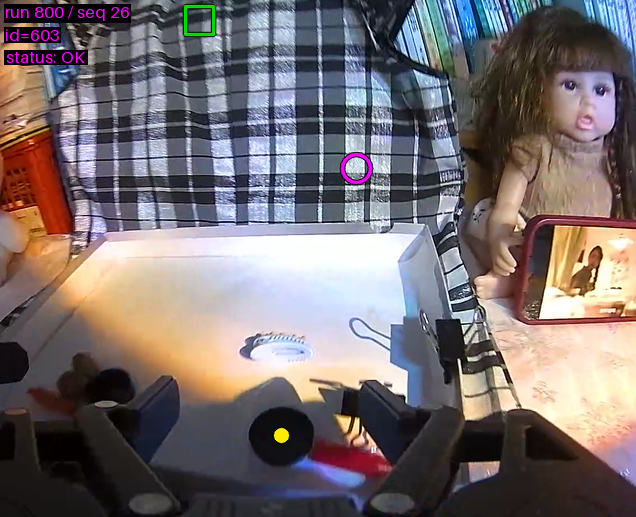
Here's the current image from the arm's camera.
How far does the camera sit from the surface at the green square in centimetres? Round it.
approx. 34 cm
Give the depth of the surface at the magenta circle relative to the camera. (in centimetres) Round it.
approx. 36 cm
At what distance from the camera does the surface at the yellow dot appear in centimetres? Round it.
approx. 20 cm
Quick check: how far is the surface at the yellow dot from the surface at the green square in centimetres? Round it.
approx. 36 cm
